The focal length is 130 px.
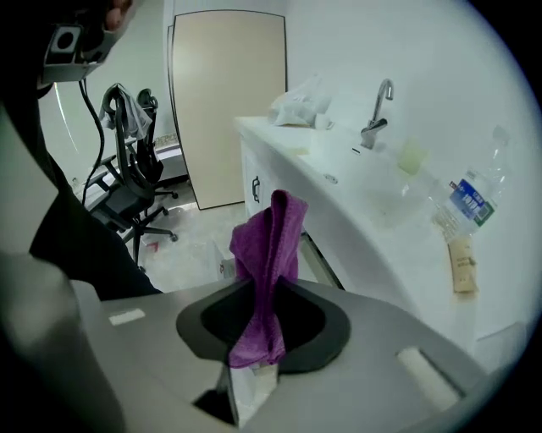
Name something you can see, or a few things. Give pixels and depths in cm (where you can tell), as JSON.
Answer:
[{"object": "black office chair", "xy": [136, 190]}, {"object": "water bottle", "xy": [467, 205]}, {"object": "crumpled plastic bag", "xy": [298, 109], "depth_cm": 52.2}, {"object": "pale green cup", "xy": [412, 156]}, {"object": "beige door", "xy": [229, 102], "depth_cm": 77.1}, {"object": "faucet", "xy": [378, 109]}]

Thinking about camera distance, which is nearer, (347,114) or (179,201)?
(347,114)

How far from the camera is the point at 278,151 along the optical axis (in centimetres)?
23.5

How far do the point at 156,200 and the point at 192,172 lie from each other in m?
0.876

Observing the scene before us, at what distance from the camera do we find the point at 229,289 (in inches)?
3.03

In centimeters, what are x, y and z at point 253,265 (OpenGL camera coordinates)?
(-1.3, -4.1, -10.0)

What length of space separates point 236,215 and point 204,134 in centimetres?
76.8

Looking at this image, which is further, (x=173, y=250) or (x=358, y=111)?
(x=173, y=250)

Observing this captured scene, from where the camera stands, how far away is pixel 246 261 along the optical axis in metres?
0.102

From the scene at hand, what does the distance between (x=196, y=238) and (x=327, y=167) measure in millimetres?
1106

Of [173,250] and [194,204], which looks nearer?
[173,250]

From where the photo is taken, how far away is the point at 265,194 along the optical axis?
0.515m

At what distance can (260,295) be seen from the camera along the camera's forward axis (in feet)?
0.306

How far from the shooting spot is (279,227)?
0.102 m

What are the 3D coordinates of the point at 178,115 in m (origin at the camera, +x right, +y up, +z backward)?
(-0.696, 0.761, -0.702)

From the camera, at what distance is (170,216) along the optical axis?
116.6cm

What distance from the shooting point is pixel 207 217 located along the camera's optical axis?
1.185 m

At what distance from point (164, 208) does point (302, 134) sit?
1.465 metres
